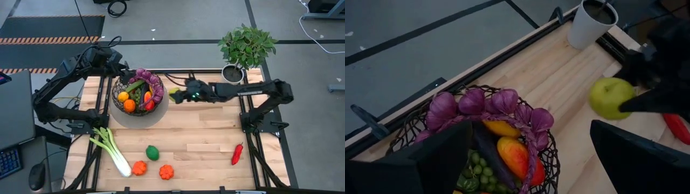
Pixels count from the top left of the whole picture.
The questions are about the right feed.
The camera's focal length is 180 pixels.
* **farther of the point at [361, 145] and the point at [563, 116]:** point at [563, 116]
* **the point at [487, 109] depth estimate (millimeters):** 322
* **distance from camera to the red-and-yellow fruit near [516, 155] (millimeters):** 338
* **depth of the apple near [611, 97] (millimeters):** 289
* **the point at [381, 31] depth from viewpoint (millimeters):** 1406
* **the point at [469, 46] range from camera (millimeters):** 1555
